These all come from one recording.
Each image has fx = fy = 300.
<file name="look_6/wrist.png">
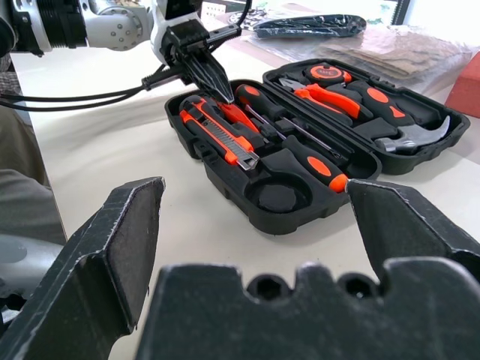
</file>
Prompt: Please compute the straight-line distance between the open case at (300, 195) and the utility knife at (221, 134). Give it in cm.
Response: 11.2

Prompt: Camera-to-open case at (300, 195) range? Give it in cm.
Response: 25.9

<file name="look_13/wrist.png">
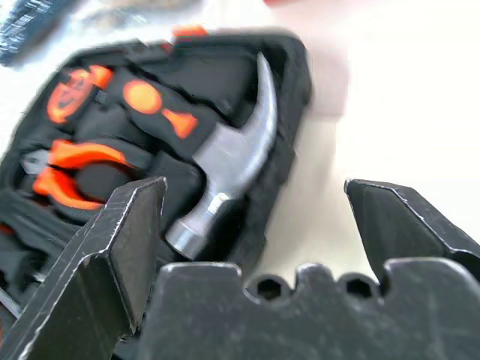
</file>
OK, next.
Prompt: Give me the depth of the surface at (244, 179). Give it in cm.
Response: 13.7

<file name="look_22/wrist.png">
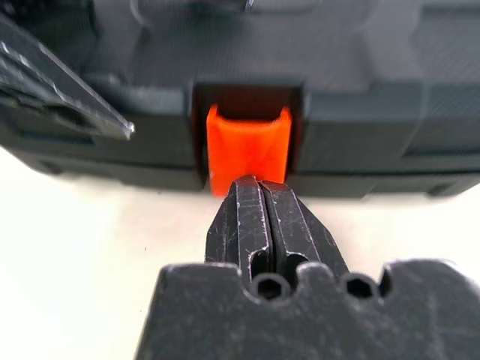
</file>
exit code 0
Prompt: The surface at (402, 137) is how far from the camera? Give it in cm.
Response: 9.4

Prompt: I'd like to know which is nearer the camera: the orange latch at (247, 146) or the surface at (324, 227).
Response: surface at (324, 227)

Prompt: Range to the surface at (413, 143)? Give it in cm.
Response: 9.8

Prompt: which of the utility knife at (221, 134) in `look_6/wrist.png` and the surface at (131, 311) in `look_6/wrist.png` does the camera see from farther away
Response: utility knife at (221, 134) in `look_6/wrist.png`

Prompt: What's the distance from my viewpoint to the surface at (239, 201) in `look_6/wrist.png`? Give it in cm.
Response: 25.4

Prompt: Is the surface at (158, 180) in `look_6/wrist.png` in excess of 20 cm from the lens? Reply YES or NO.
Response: NO

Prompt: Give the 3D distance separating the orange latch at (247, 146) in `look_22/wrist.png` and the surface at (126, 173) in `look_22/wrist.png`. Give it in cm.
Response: 6.0

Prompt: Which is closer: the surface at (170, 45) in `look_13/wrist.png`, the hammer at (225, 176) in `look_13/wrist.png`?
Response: hammer at (225, 176) in `look_13/wrist.png`

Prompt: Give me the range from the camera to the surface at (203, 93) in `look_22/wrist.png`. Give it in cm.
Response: 9.5

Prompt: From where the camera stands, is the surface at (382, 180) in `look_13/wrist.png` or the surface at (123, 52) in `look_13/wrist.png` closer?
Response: surface at (382, 180) in `look_13/wrist.png`

